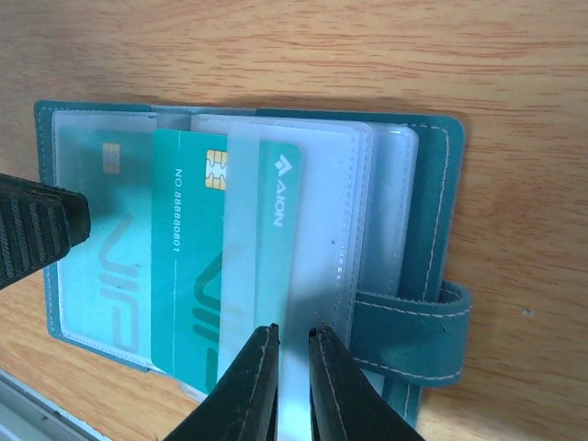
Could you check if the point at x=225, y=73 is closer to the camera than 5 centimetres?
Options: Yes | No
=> No
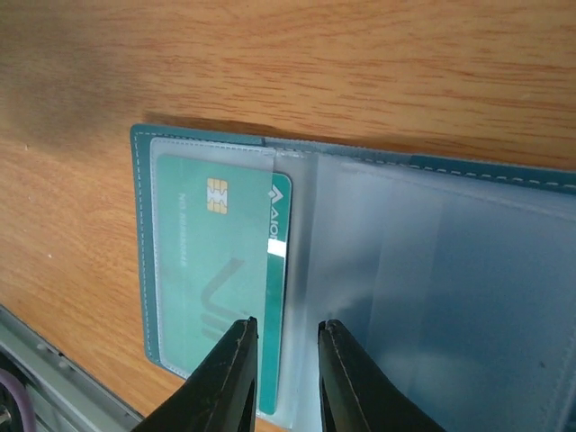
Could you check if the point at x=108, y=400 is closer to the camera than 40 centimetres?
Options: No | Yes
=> Yes
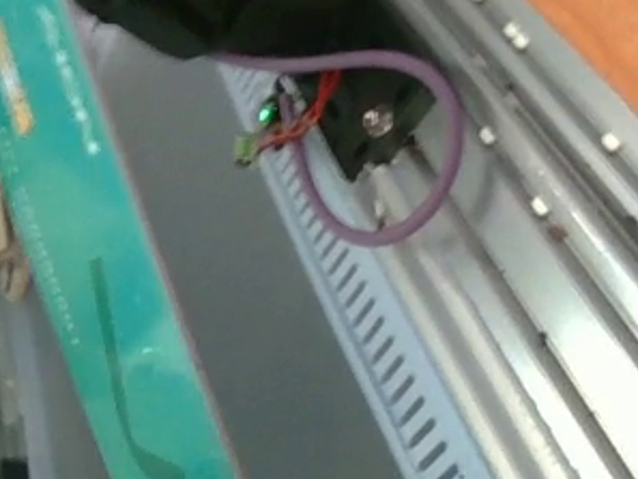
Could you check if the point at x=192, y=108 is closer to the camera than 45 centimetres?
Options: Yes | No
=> No
